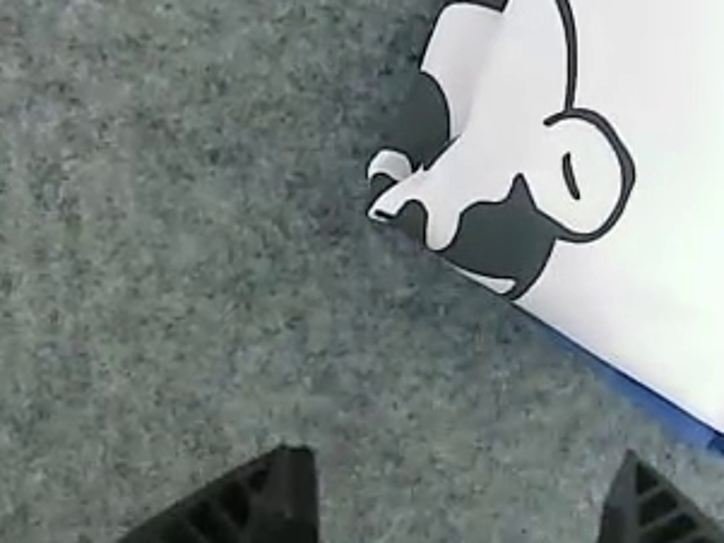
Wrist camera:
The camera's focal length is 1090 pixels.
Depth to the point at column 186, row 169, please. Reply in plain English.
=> That's 25.7 cm.
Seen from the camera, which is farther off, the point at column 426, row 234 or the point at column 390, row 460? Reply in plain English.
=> The point at column 390, row 460 is the farther one.
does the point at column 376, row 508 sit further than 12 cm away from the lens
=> yes
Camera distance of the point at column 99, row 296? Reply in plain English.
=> About 25.5 cm.
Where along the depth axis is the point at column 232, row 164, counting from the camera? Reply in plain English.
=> Around 25.9 cm.
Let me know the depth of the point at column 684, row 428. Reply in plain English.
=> Looks like 28.3 cm.
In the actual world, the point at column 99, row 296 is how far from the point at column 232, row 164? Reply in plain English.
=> Somewhere around 4.4 cm.
